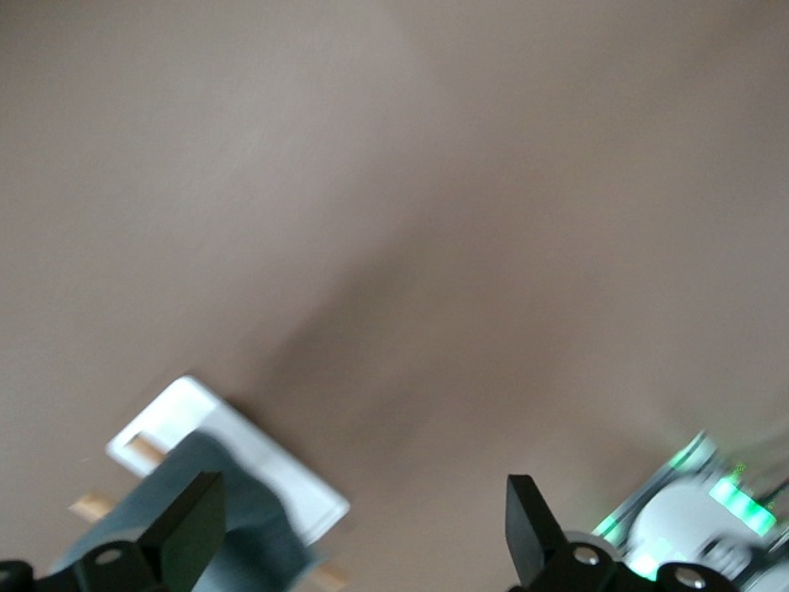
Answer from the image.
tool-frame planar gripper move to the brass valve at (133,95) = not in frame
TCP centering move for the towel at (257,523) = 7 cm to the left / 7 cm down
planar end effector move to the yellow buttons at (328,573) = not visible
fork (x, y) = fork not visible
